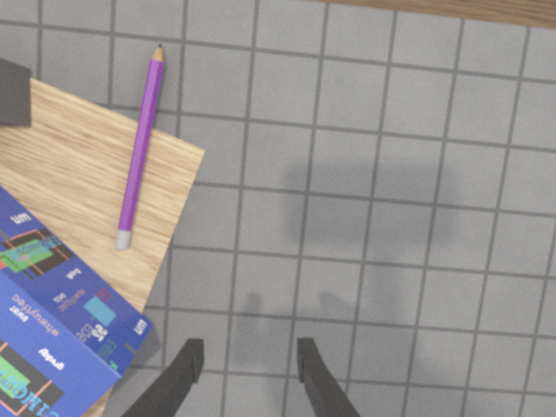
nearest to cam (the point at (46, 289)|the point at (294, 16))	The point at (46, 289)
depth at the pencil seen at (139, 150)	258 millimeters
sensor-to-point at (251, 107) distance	269 millimeters
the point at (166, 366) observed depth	292 millimeters
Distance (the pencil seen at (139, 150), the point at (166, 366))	163 millimeters
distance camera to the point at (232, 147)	272 millimeters
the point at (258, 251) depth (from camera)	284 millimeters
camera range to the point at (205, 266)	283 millimeters
